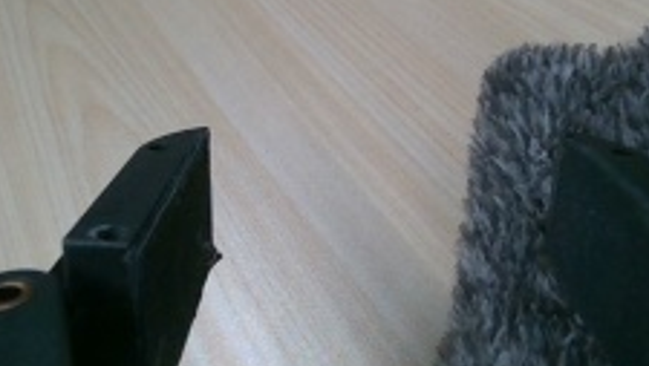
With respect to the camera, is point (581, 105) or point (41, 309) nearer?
point (41, 309)

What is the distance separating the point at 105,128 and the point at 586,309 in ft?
0.557

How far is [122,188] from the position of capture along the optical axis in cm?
8.0

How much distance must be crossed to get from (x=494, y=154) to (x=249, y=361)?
8.2cm

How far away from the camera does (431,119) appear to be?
0.170 metres

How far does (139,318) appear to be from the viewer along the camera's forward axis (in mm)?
69

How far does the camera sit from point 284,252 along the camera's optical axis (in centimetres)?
16.7

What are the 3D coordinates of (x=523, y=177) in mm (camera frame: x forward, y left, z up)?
(101, -32, 1)

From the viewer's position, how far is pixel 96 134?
21.0cm

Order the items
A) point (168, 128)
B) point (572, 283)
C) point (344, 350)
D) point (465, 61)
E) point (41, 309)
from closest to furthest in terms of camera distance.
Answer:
1. point (41, 309)
2. point (572, 283)
3. point (344, 350)
4. point (465, 61)
5. point (168, 128)

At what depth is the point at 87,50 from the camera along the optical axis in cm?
23.2

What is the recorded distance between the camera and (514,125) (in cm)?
10.4

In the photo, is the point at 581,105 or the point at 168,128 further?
the point at 168,128

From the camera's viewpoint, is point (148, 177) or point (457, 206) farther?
point (457, 206)

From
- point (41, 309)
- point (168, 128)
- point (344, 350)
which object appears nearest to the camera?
point (41, 309)

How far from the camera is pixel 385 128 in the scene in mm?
174

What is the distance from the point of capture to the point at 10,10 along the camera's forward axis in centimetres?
26.4

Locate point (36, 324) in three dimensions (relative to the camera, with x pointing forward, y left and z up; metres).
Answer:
(0.062, 0.028, -0.014)

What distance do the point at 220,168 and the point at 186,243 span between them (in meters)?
0.101

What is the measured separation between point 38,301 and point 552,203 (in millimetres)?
70

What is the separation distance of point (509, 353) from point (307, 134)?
0.317 feet

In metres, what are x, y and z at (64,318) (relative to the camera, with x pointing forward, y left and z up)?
(0.065, 0.026, -0.014)

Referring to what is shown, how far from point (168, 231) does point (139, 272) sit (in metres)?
0.011
